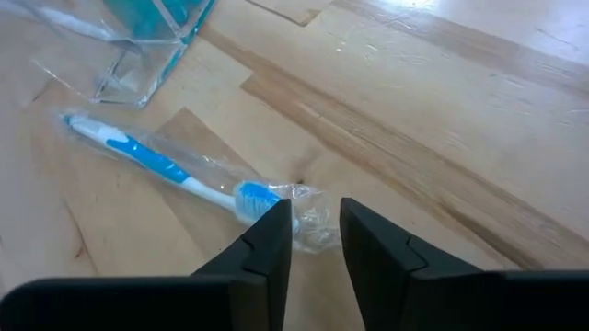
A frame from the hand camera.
So which is further, the spot at pixel (84, 29) or the spot at pixel (132, 245)?

spot at pixel (84, 29)

What's the camera-distance offset of the spot at pixel (104, 40) beyond the spot at pixel (207, 124) in centimetres? Number only.

7.4

Which has the lower depth value, the spot at pixel (251, 21) or the spot at pixel (388, 68)?

spot at pixel (388, 68)

What is the direct line distance between the spot at pixel (104, 40) and the wrapped toothbrush near (157, 160) in centimetres? Number only.

15.5

